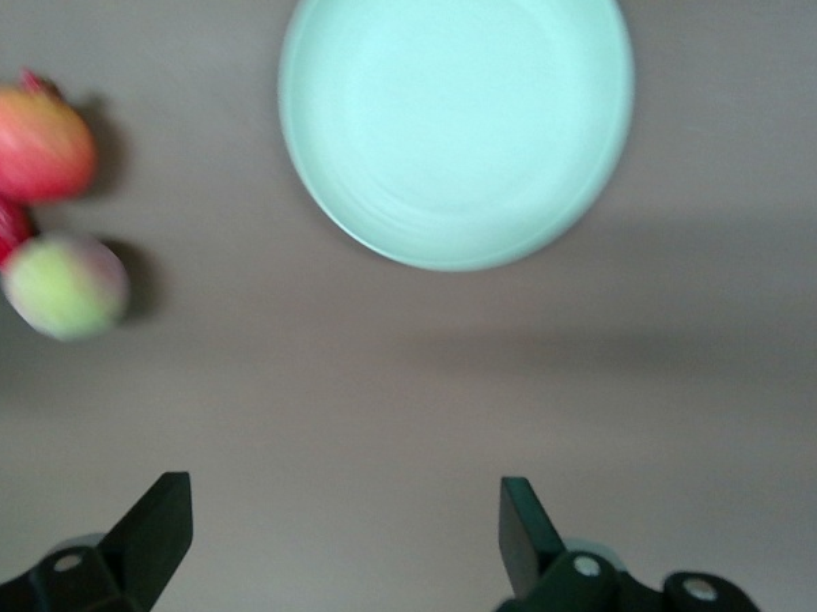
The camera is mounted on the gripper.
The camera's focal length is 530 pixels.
As seen by the hand camera, should the hand move up or down to line up on the green plate located at <456, 99>?
Options: up | down

up

As seen by the hand camera, should the hand move up or down to line up on the fruit located at <26, 143>?
Options: up | down

up

Advance the TCP 10 cm along its approach direction: would it remain short of the fruit located at <26, 143>?
Options: Yes | No

Yes

How far does the green plate located at <456, 99> lie from the point of view of this shot?
Options: 54.0 cm | 36.5 cm

36.5 cm

